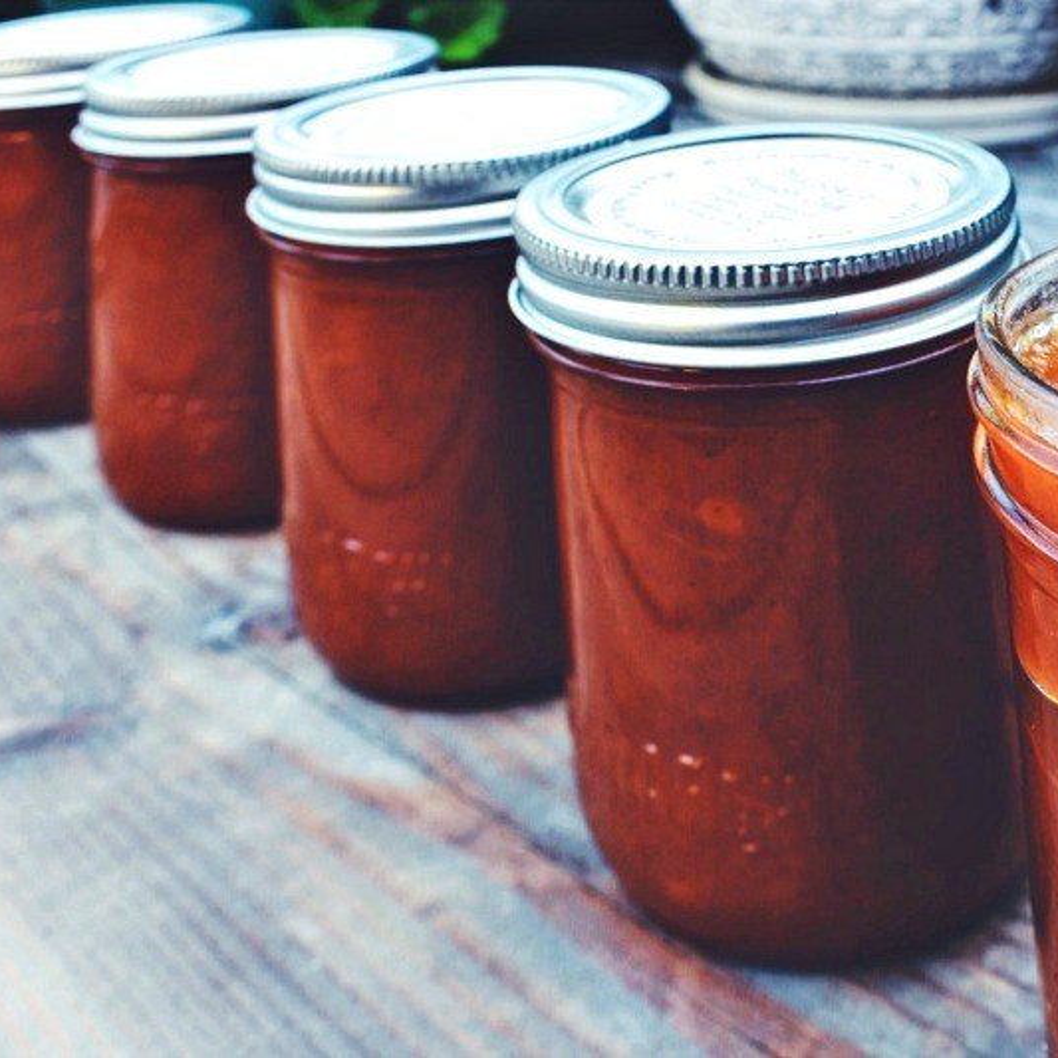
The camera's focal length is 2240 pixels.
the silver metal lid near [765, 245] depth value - 30.0 cm
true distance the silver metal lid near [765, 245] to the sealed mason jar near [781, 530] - 3.8 cm
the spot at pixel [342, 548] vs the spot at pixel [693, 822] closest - the spot at pixel [693, 822]
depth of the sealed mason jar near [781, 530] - 30.3 cm
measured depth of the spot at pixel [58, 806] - 37.7 cm
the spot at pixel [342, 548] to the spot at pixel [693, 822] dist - 9.9 cm
